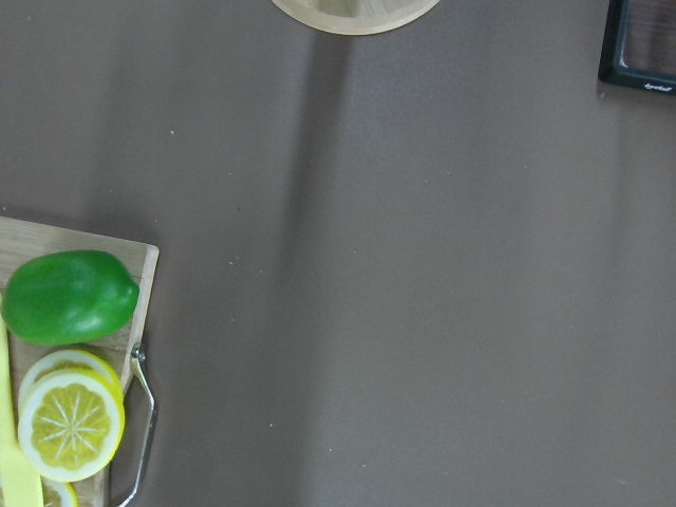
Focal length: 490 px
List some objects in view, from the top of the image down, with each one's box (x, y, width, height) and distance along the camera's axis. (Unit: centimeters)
1. black electronic scale: [599, 0, 77, 94], 30.8 cm
2. wooden cutting board: [0, 217, 158, 290], 29.5 cm
3. yellow knife: [0, 316, 43, 191], 27.6 cm
4. yellow lemon slice: [18, 349, 106, 62], 27.9 cm
5. yellow lemon slice: [17, 368, 108, 114], 26.9 cm

